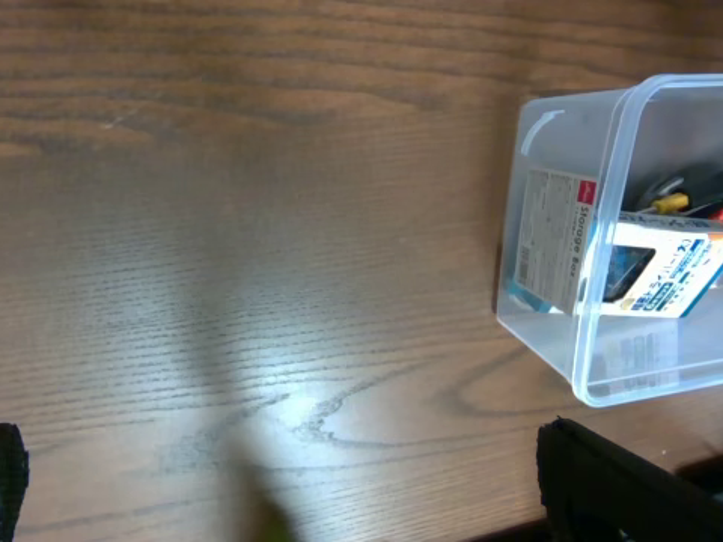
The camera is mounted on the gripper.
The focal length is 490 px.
gripper line-up move for the container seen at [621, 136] - 158 millimeters right; 27 millimeters up
fingers to the paper label seen at [561, 193] forward along the tool axis - 207 millimeters
TCP approach distance the container - 174 millimeters
lateral correction for the paper label seen at [561, 193] - 152 millimeters right
